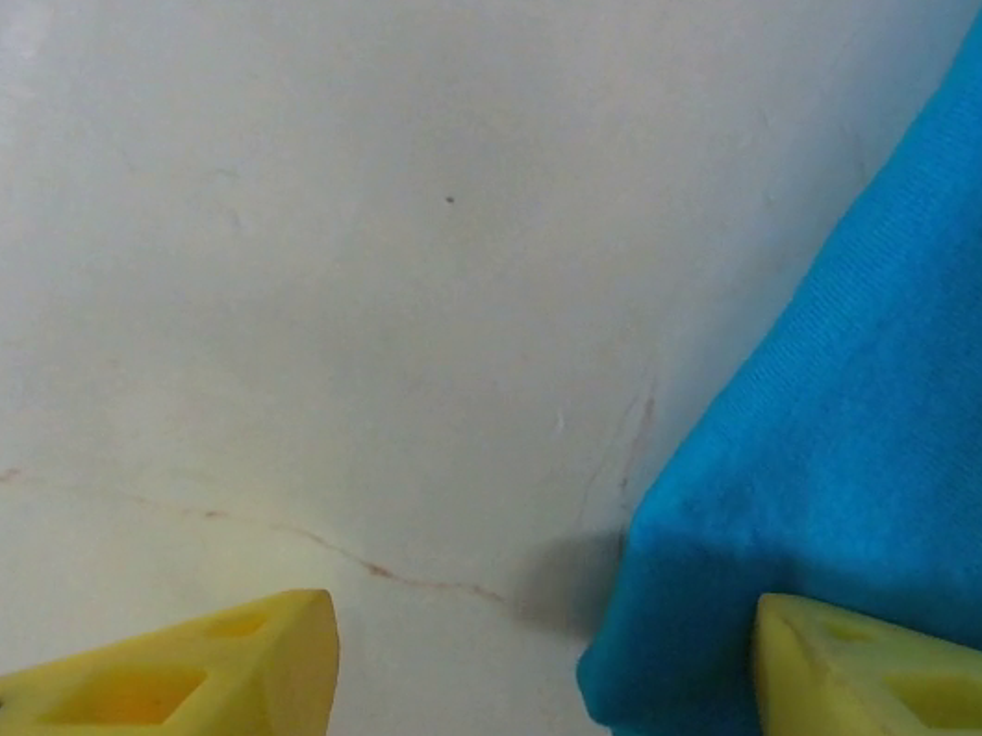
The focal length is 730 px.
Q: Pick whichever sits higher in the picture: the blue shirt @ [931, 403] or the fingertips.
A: The blue shirt @ [931, 403].
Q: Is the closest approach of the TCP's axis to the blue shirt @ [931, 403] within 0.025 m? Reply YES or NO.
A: NO.
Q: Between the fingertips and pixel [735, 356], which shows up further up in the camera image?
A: Pixel [735, 356].
